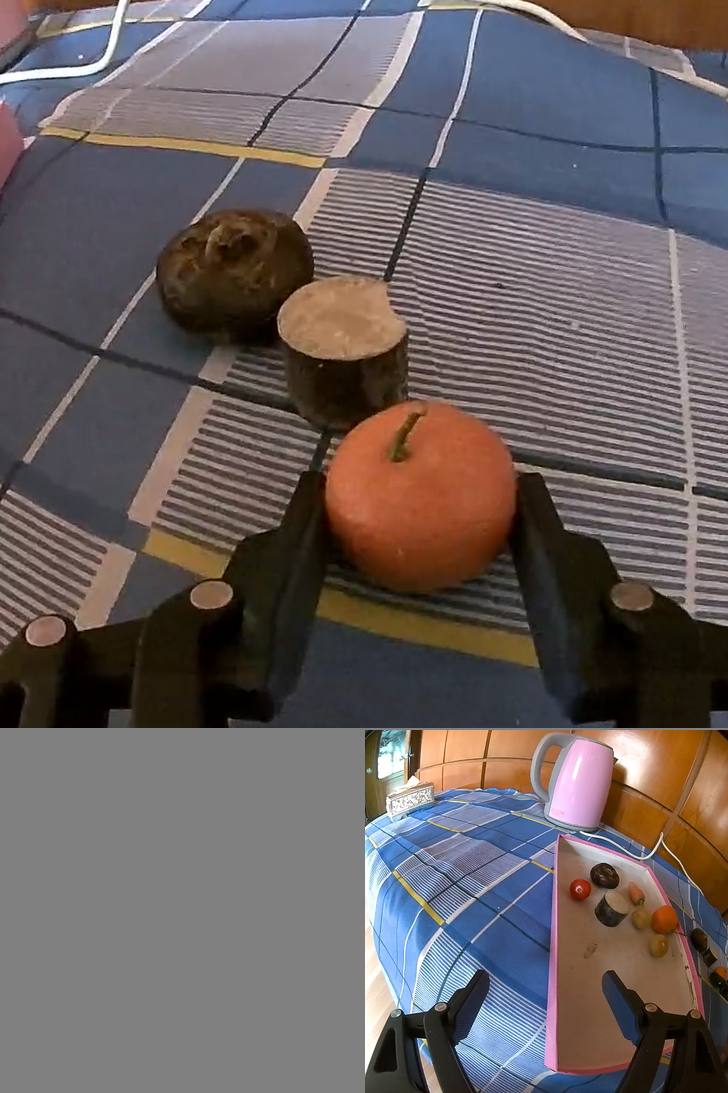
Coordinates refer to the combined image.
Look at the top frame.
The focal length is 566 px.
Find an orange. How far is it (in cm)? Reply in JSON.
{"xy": [420, 505], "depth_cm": 9.2}
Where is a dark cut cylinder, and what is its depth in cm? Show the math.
Pixel: (346, 361)
Edges: (284, 365), (408, 341)
Span in pixels = √((408 − 284)² + (365 − 341)²) = 126 px
True span ≈ 2.9 cm
Distance from the camera = focal length × true span ÷ span in pixels = 566 × 2.9 ÷ 126 = 13.0 cm
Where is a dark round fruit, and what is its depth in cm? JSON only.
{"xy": [234, 269], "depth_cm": 14.3}
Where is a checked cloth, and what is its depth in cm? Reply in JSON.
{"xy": [617, 294], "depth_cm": 17.1}
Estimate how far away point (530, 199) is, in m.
0.197
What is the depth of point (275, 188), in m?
0.200
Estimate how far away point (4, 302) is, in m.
0.157
